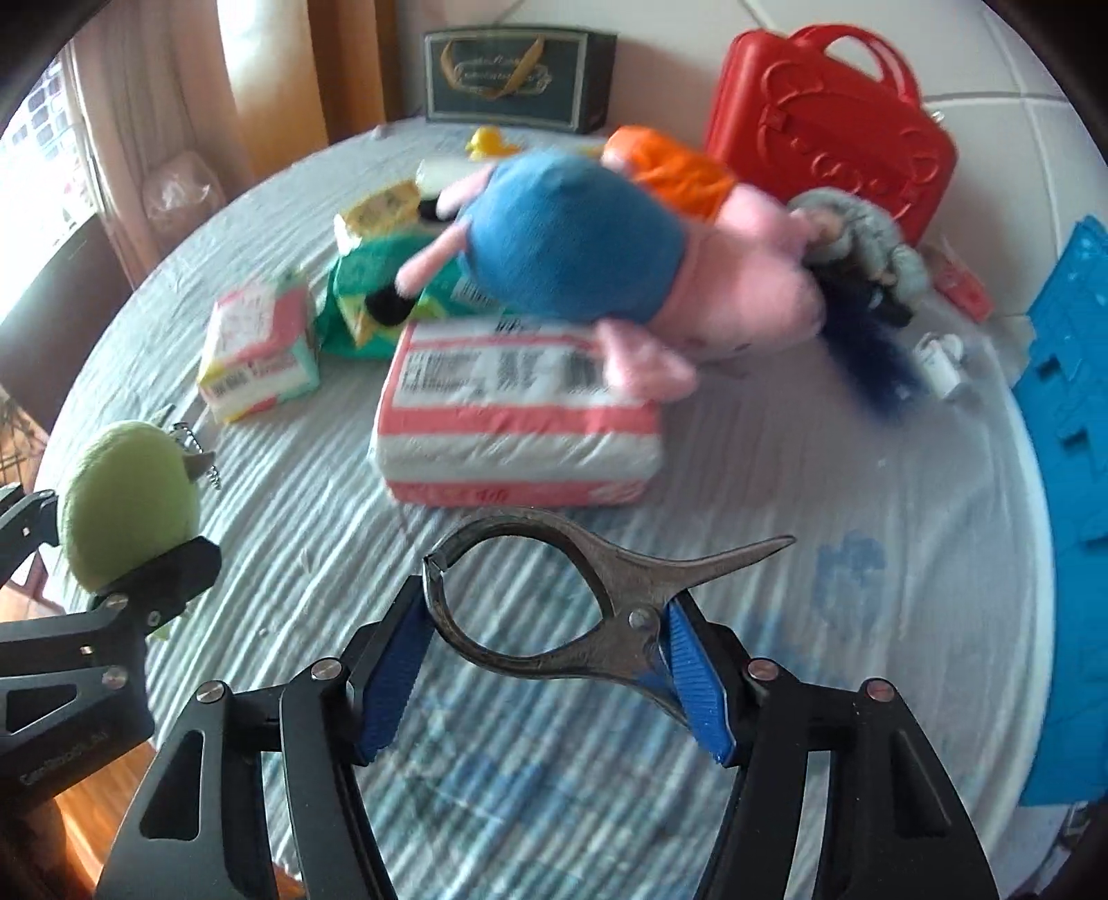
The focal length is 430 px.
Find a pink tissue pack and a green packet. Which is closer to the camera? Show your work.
Pink tissue pack: at (494, 410), depth ≈ 17.9 cm
Green packet: at (347, 329), depth ≈ 23.5 cm
Depths: 17.9 < 23.5
Closer: pink tissue pack
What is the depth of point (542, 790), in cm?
14.7
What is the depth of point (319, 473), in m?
0.212
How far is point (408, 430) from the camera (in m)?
0.171
